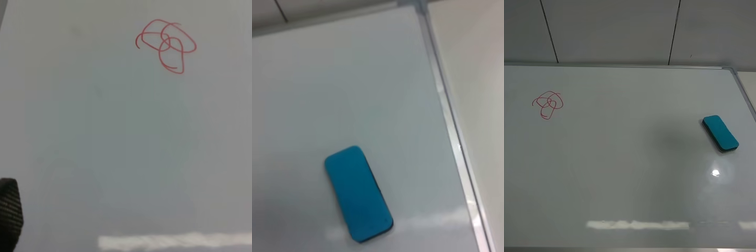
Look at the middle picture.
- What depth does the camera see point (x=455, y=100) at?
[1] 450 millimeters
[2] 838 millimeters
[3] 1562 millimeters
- 1
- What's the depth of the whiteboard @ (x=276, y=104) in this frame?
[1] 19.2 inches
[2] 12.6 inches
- 1
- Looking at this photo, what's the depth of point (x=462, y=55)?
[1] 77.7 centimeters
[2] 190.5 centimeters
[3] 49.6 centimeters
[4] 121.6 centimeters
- 3
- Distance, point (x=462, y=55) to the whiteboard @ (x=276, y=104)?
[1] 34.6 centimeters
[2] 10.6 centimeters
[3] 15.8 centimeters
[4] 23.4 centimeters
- 1
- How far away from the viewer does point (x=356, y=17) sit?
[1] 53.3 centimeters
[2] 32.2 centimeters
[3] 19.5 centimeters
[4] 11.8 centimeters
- 1
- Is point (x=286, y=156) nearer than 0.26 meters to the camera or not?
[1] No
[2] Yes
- 1
